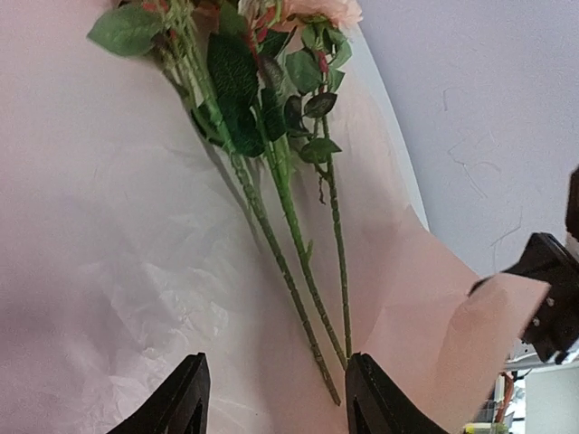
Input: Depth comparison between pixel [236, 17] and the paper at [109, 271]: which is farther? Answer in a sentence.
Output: I think pixel [236, 17].
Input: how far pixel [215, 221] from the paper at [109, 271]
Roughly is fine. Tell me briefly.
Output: About 7 cm.
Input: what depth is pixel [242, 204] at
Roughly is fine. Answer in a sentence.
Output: I'd estimate 19 cm.
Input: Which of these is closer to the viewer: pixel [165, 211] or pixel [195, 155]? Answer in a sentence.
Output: Pretty sure it's pixel [165, 211].
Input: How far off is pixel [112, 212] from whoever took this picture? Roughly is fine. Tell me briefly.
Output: Estimated at 12 cm.
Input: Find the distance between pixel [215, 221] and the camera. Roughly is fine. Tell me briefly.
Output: Maybe 17 cm.
